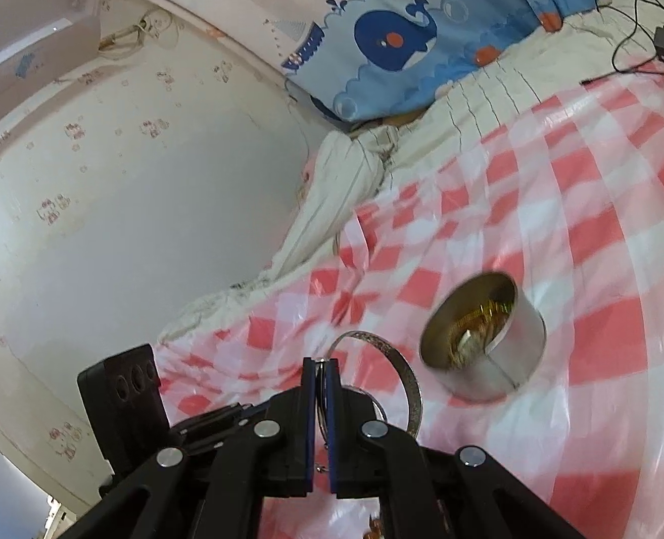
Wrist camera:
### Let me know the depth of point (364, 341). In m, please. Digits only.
0.329

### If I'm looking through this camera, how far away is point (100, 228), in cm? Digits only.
82.7

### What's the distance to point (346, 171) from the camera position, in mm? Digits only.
825

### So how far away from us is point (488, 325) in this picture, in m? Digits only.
0.244

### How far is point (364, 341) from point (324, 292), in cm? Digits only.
26.7

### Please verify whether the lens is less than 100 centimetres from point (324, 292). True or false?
true

